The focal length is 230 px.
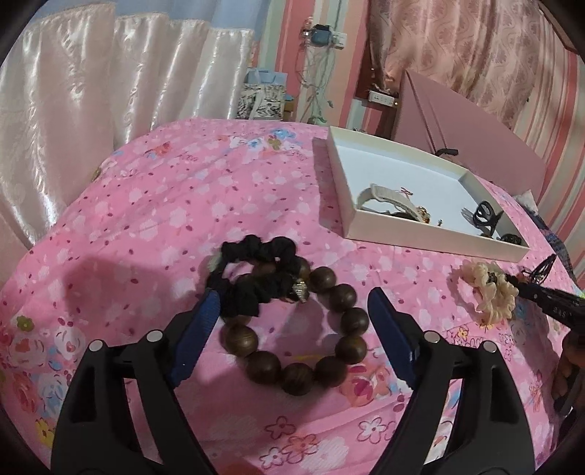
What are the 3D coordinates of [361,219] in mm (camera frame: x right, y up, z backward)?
(59, 12, -183)

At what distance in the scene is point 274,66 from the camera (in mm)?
909

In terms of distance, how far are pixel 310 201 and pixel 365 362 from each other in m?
0.160

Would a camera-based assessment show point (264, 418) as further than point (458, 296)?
No

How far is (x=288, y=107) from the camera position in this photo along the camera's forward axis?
83.1 centimetres

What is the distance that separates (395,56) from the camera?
2.678ft

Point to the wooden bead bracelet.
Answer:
(299,339)

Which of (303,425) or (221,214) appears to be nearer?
(303,425)

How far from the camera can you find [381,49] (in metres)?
0.765

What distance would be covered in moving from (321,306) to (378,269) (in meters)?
0.064

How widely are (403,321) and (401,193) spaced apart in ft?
0.805

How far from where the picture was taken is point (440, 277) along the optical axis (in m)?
0.180

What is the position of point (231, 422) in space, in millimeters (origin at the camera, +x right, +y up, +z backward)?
(-31, -97, -83)

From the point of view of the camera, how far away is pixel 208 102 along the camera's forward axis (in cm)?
51.3

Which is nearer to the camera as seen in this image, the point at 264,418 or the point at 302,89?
the point at 264,418

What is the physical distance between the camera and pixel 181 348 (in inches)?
2.58

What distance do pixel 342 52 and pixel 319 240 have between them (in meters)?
1.147

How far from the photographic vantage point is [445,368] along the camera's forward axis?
0.163 ft
